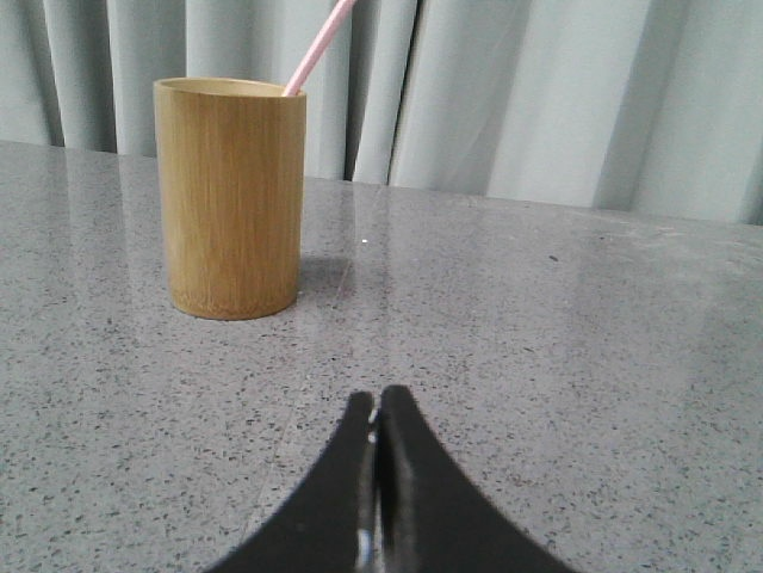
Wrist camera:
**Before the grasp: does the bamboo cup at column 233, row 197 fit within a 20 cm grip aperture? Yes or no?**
Yes

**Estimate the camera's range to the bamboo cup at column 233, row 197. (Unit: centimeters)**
31.3 cm from the camera.

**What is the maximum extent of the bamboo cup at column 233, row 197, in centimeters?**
I'd say 14.7 cm.

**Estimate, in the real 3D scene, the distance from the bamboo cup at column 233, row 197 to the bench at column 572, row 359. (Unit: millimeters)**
~211 mm

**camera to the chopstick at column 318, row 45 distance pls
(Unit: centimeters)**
I'd say 34.3 cm.

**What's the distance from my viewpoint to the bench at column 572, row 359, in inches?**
13.3 in, roughly.

